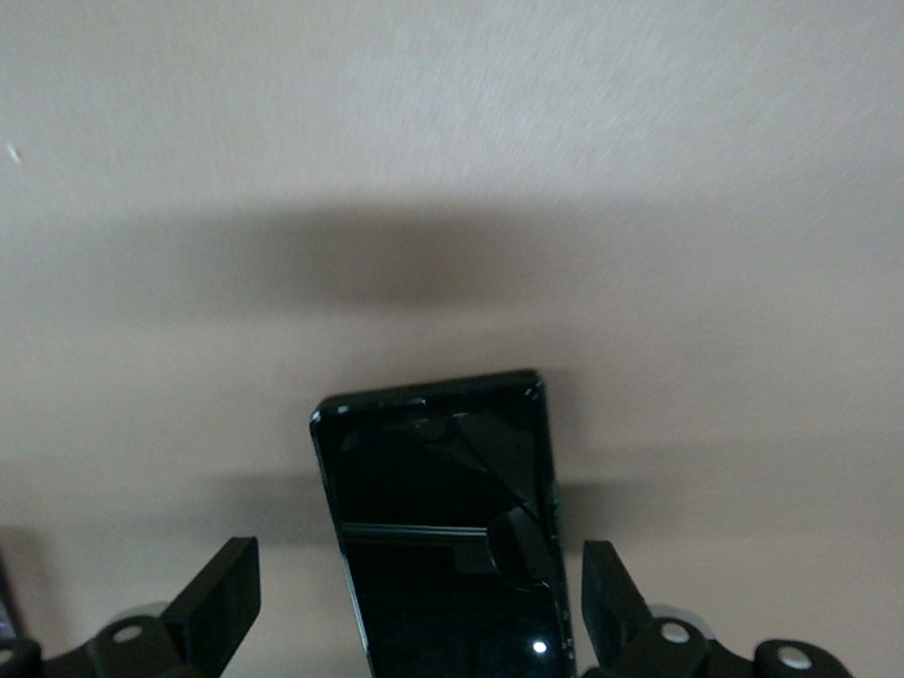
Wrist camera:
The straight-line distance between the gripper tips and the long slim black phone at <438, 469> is 1.1in.
